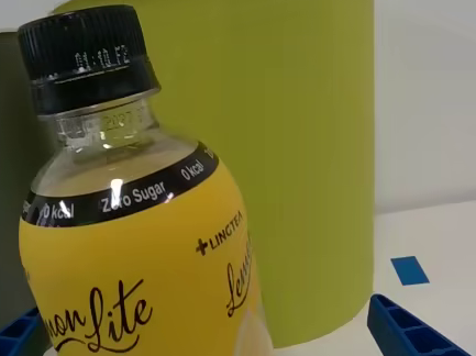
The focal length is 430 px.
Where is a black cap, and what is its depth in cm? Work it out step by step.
Location: (64, 62)
Endpoints: (28, 71), (144, 43)
Apparent size = √((144 − 28)² + (71 − 43)²) = 119 px
Physical size ≈ 2.8 cm
Depth = focal length × physical size / apparent size = 430 × 2.8 / 119 = 10.1 cm
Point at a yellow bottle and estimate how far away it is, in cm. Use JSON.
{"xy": [143, 269], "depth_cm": 9.6}
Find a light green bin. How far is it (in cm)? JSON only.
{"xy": [280, 65], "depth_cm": 21.0}
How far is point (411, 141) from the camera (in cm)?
40.2
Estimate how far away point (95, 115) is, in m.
0.10
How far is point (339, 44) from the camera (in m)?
0.22
